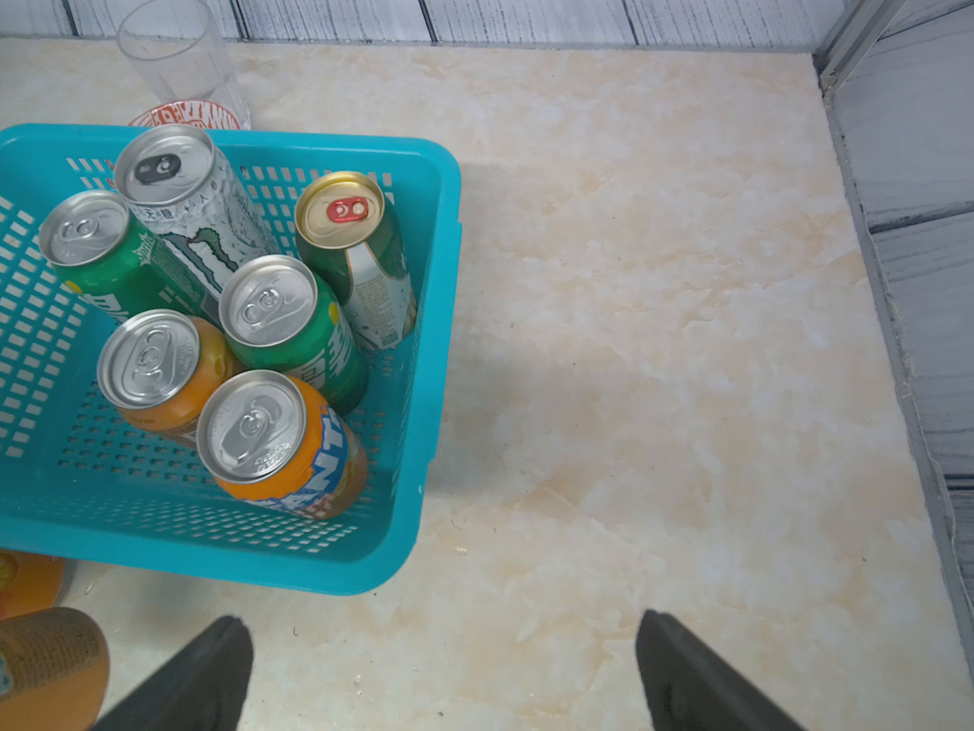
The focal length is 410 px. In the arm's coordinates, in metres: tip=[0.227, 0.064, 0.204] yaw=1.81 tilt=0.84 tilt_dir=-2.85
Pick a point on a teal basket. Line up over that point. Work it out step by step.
Teal basket: pixel (9, 460)
Spot straight below the gripper: (465, 580)
Error right in the picture ≈ -0.328 m
Error up in the picture ≈ 0.072 m
Picture right, in the arm's axes = (cos(yaw), sin(yaw)) = (cos(1.81), sin(1.81)) = (-0.237, 0.972)
Picture up, in the arm's axes = (-sin(yaw), cos(yaw)) = (-0.972, -0.237)
Move = error right * picture right + error up * picture up = -0.328 * (-0.237, 0.972) + 0.072 * (-0.972, -0.237) = (0.008, -0.336) m
Goal = tip + move = (0.227, 0.064) + (0.008, -0.336) = (0.235, -0.272) m
Length of the move = sqrt(0.008^2 + (-0.336)^2) = 0.336 m
Lined up before the move (within 0.02 m)? 0.336 >= 0.02, so no
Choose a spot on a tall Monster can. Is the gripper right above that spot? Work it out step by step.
Tall Monster can: pixel (179, 184)
Spot straight below the gripper: (465, 580)
Error right in the picture ≈ -0.141 m
Error up in the picture ≈ 0.177 m
Picture right, in the arm's axes = (cos(yaw), sin(yaw)) = (cos(1.81), sin(1.81)) = (-0.237, 0.972)
Picture up, in the arm's axes = (-sin(yaw), cos(yaw)) = (-0.972, -0.237)
Move = error right * picture right + error up * picture up = -0.141 * (-0.237, 0.972) + 0.177 * (-0.972, -0.237) = (-0.139, -0.179) m
Goal = tip + move = (0.227, 0.064) + (-0.139, -0.179) = (0.088, -0.115) m
Length of the move = sqrt((-0.139)^2 + (-0.179)^2) = 0.227 m
Lined up (within 0.02 m)? 0.227 >= 0.02, so no
